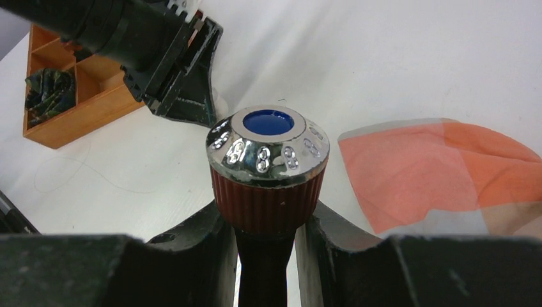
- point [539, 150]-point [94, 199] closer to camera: Point [539, 150]
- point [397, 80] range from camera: 32.0 cm
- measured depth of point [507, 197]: 21.9 cm
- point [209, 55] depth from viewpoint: 25.4 cm
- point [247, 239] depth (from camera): 9.6 cm
